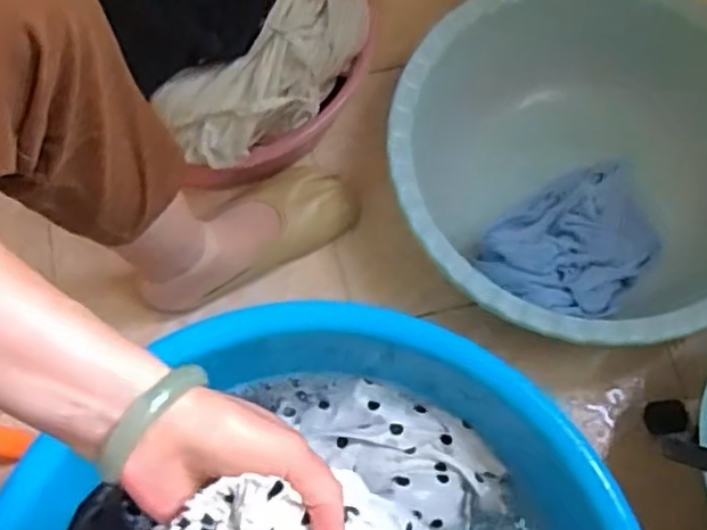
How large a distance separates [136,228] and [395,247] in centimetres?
30.4

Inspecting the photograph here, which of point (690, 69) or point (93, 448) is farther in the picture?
point (690, 69)

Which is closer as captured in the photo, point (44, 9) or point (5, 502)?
point (44, 9)

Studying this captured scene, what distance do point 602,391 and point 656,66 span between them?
32.9cm

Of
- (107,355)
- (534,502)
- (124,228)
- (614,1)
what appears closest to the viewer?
(107,355)

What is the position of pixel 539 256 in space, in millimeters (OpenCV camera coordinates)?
(170, -8, 693)

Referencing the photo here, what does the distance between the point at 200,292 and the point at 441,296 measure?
0.243 meters

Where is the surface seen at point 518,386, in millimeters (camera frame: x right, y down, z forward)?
(126, 93, 577)

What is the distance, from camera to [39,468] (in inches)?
23.41

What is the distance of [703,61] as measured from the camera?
2.401 ft

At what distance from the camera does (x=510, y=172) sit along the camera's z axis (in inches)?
33.13

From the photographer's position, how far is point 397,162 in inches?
27.10

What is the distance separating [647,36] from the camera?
2.440 feet

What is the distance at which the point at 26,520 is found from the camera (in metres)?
0.588

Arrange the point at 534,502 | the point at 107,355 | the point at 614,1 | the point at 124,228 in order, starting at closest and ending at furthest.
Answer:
the point at 107,355 → the point at 124,228 → the point at 534,502 → the point at 614,1

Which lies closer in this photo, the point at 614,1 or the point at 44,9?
the point at 44,9

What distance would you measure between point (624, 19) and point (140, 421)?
626 mm

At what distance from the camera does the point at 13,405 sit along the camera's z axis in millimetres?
336

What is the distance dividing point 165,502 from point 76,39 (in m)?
0.239

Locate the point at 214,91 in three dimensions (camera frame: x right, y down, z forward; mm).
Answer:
(-123, -154, 669)

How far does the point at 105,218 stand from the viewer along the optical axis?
1.717 feet

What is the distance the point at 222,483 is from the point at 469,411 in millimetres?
321

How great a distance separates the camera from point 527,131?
826mm
